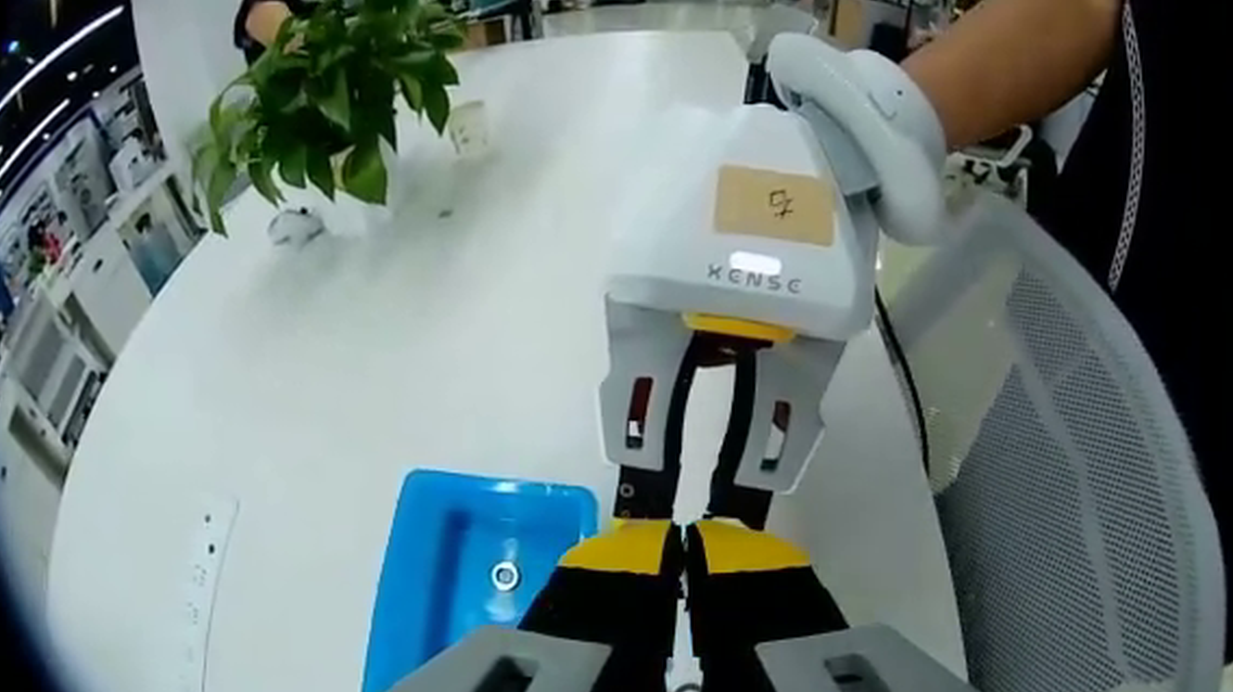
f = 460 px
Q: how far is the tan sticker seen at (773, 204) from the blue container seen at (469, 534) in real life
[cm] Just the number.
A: 28.2
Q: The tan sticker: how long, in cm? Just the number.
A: 2.5
